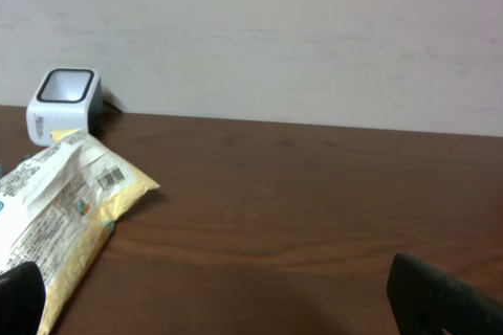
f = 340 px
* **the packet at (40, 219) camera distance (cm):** 27.3
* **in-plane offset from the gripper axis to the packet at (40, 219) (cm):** 13.7 to the left, 8.1 down
